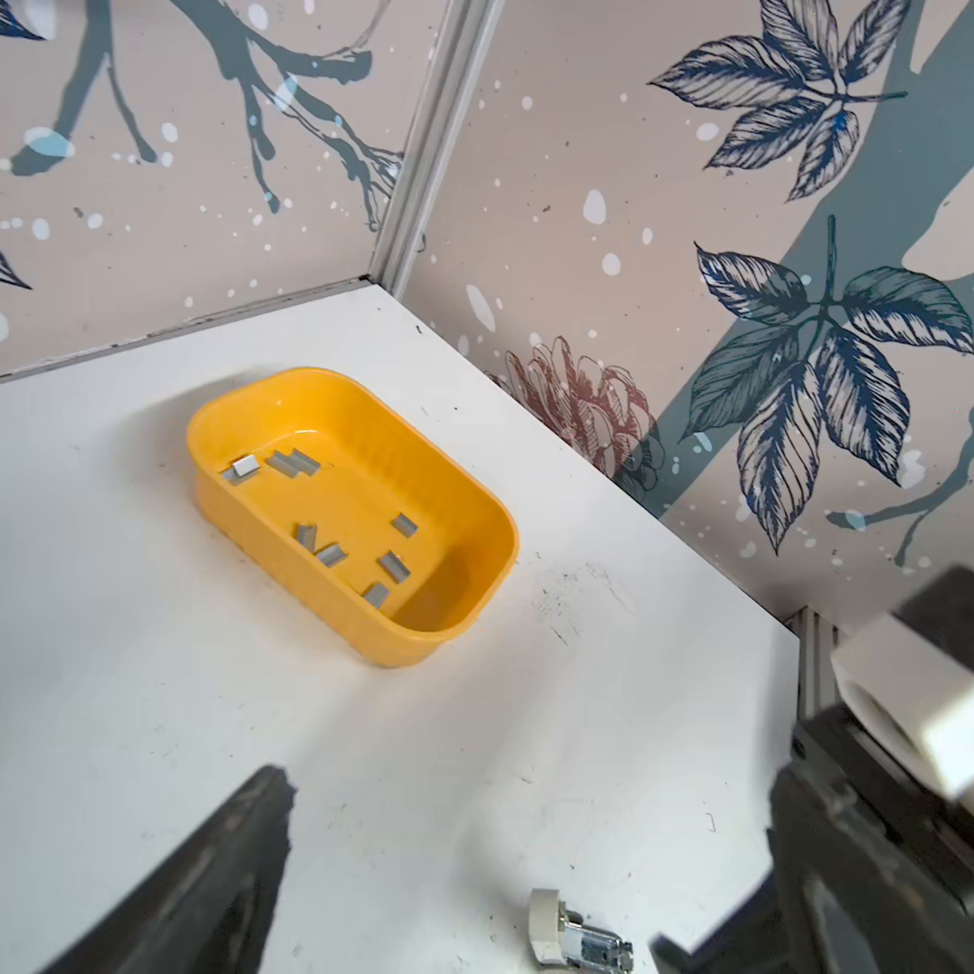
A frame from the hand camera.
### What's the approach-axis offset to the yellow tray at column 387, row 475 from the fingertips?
About 16 in.

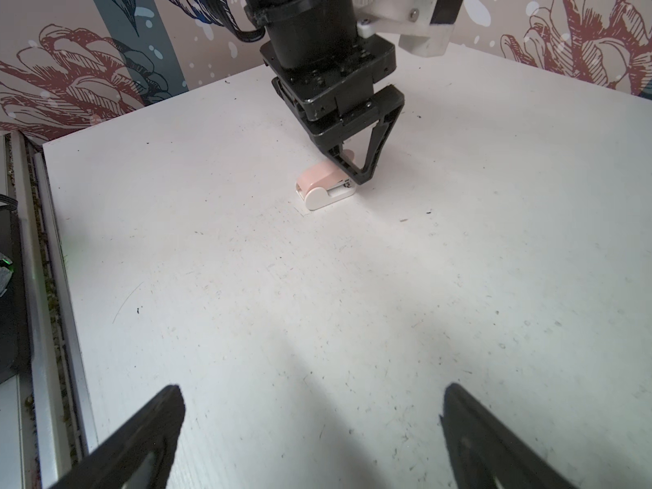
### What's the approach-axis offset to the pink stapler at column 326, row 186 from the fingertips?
About 8 in.

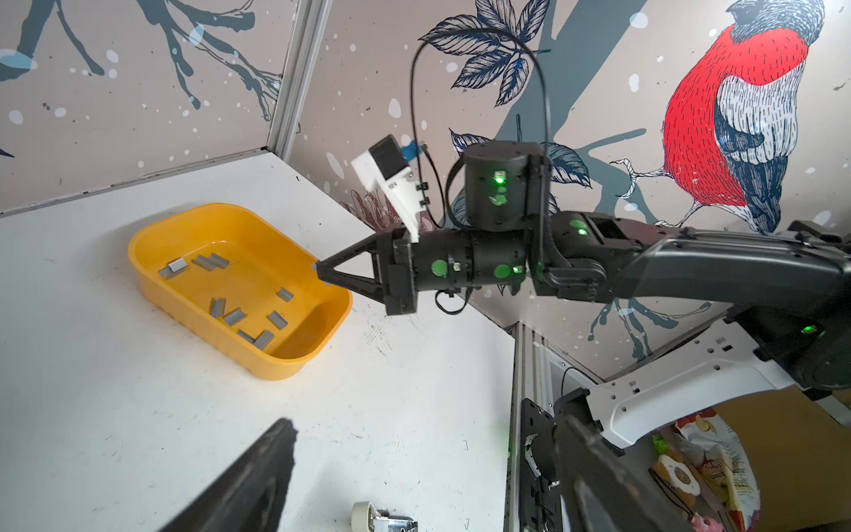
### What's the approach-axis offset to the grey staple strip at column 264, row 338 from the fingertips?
About 10 in.

